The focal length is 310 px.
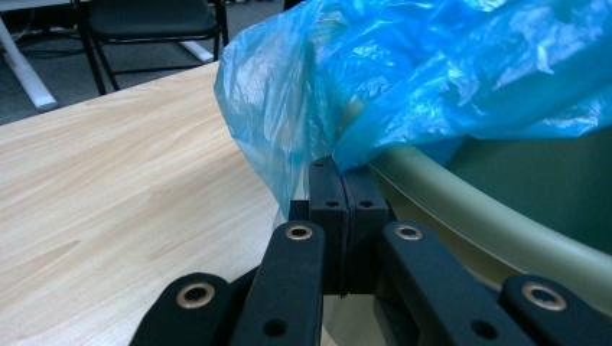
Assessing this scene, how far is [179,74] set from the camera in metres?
0.461

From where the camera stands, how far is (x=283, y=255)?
6.5 cm

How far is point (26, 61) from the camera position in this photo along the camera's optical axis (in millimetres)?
1425

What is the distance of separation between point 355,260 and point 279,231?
0.076ft

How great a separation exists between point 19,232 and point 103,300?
10.3 centimetres

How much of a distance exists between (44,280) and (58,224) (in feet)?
0.171

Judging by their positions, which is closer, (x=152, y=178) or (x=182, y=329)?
(x=182, y=329)

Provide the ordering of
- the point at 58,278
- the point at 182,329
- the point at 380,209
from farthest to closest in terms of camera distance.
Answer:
the point at 58,278 → the point at 380,209 → the point at 182,329

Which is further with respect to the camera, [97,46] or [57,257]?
[97,46]

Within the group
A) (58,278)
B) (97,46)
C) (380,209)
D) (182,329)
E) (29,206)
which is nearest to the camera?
(182,329)

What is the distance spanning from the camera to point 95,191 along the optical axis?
0.299m

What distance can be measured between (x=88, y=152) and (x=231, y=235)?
0.188 metres

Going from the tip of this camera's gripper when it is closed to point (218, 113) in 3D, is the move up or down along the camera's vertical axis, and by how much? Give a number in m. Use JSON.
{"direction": "up", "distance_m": 0.085}

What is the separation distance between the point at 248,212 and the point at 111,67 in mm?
1554

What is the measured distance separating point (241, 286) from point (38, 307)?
0.816 ft

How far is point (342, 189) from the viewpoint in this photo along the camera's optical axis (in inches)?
3.49

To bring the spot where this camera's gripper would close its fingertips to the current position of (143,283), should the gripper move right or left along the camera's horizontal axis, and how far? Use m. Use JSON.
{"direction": "left", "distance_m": 0.138}

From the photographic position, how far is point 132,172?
32.1 centimetres

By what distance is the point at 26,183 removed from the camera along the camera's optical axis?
0.294m

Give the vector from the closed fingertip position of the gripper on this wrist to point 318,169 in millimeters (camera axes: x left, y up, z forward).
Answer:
(6, 8, -12)

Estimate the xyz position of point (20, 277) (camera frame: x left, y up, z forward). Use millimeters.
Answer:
(216, -80, 237)

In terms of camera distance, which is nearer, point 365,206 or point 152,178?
point 365,206

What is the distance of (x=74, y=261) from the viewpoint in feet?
0.819

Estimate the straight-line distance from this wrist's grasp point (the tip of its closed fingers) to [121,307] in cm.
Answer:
21.1

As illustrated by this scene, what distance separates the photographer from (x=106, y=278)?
0.244 meters

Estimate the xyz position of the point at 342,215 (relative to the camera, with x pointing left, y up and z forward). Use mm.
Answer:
(-10, -11, 79)

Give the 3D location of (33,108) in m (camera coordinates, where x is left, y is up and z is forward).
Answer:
(1.111, 0.263, 1.273)
